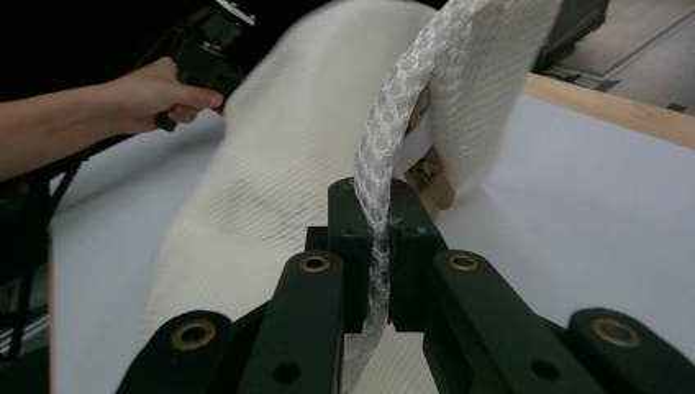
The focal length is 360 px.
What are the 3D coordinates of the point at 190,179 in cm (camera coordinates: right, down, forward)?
(-19.2, -2.1, 43.8)

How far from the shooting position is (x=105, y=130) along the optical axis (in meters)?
0.410

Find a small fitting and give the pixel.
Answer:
(430,174)

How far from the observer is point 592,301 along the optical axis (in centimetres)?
22.6

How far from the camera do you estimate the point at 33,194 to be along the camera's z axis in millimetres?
416

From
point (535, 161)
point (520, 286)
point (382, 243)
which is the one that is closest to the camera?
point (382, 243)

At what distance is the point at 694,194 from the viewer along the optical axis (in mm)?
264

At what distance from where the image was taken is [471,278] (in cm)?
6.7

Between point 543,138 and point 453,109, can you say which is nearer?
point 453,109

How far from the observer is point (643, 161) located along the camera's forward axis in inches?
11.71

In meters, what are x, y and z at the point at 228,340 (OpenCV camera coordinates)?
(-0.019, 0.023, 0.056)

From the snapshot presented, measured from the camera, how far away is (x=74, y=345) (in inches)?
11.65

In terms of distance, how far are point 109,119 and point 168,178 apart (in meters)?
0.093

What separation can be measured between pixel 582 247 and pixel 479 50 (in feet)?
0.635

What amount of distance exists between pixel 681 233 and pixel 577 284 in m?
0.084

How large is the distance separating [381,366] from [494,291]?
0.186 m

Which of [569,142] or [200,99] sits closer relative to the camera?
[569,142]

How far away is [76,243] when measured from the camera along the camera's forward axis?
0.400 m
